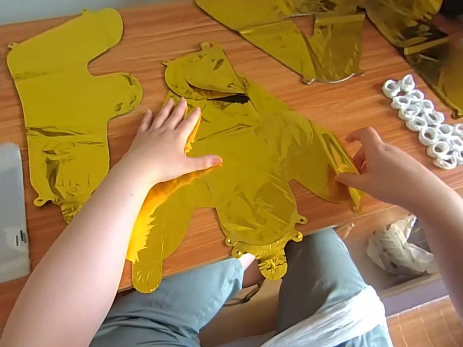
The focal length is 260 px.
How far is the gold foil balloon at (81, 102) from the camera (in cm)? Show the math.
Edges: (34, 37), (69, 222)
True span: about 31.8 cm
Span in pixels = sqrt((69 - 34)^2 + (222 - 37)^2) = 188 px
Depth = focal length * true span / span in pixels = 260 * 31.8 / 188 = 44.0 cm
